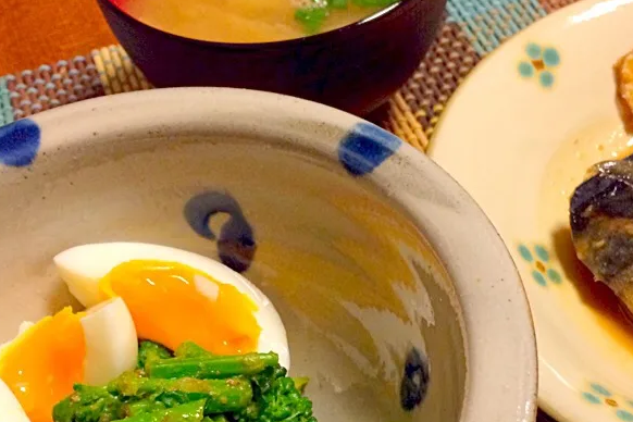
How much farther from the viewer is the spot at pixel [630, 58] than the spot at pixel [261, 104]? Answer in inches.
~3.9 inches.
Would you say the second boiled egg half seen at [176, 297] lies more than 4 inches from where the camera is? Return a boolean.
True
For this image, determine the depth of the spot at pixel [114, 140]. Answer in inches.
~9.4 inches.
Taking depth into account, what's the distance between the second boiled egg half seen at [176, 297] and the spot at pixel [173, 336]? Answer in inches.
~0.3 inches.
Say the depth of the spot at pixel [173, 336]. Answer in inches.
~9.9 inches.
